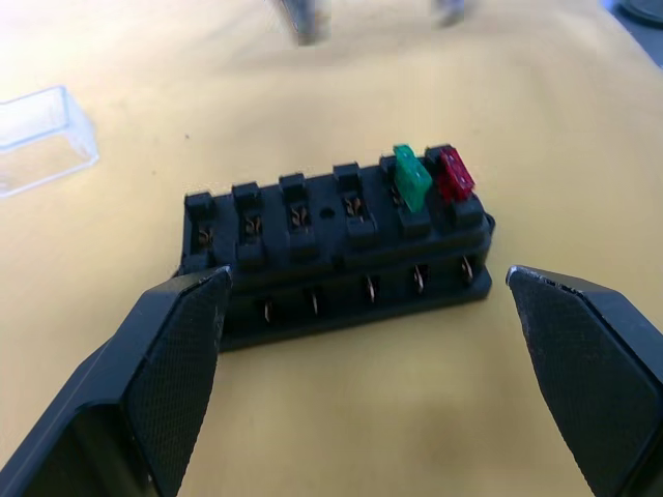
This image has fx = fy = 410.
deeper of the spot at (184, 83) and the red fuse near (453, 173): the spot at (184, 83)
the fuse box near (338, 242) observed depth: 0.118 m
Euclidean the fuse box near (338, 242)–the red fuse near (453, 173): 0.039 m
